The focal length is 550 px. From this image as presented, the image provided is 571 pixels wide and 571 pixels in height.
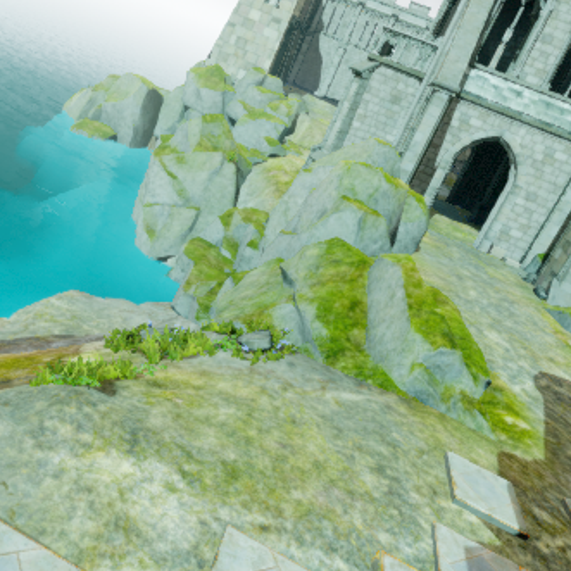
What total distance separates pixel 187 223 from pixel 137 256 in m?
3.21

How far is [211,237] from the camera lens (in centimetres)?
2700

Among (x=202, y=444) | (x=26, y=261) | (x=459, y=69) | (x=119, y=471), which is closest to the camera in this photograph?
(x=119, y=471)

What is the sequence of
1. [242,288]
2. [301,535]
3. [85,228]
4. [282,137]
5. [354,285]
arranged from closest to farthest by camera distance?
[301,535] < [354,285] < [242,288] < [85,228] < [282,137]

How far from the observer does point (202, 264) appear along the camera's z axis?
24.3 metres

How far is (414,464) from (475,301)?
10.5 metres

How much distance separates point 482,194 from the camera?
3472 centimetres

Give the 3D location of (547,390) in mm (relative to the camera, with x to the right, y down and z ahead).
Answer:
(5983, 2284, 14084)

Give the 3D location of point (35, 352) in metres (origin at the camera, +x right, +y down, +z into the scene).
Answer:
(-5.26, 1.36, 11.38)

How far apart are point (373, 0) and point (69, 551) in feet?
198

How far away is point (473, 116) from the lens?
23709mm

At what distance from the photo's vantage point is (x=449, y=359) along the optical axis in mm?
11132

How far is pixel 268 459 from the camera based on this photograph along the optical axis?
24.5 feet

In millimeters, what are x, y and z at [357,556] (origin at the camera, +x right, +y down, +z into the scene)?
(746, 2917, 6755)

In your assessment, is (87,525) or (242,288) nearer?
(87,525)

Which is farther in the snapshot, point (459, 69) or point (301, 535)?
point (459, 69)

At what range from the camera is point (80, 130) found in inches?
1692

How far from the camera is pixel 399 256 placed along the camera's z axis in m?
13.5

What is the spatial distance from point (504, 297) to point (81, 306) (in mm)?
15057

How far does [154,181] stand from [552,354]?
20694mm

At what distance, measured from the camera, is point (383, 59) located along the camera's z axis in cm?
2423

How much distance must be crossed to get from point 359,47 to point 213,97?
68.3 ft

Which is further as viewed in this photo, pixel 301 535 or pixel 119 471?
pixel 301 535
